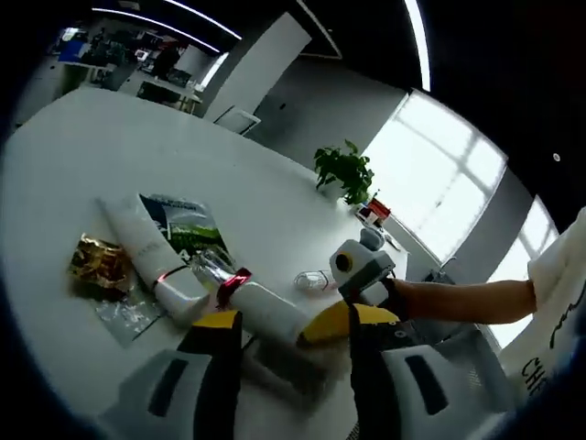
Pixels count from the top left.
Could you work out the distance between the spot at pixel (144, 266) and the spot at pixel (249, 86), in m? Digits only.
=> 2.99
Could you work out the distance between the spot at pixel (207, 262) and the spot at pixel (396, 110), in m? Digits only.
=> 2.92
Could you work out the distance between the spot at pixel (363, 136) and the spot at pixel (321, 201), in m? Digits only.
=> 2.01
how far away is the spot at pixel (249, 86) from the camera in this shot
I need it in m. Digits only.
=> 2.29
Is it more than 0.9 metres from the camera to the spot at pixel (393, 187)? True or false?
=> True.
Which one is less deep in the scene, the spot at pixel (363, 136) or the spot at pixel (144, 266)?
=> spot at pixel (144, 266)
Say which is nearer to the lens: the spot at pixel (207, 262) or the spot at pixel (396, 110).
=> spot at pixel (207, 262)
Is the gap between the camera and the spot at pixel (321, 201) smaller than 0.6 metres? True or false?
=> False.
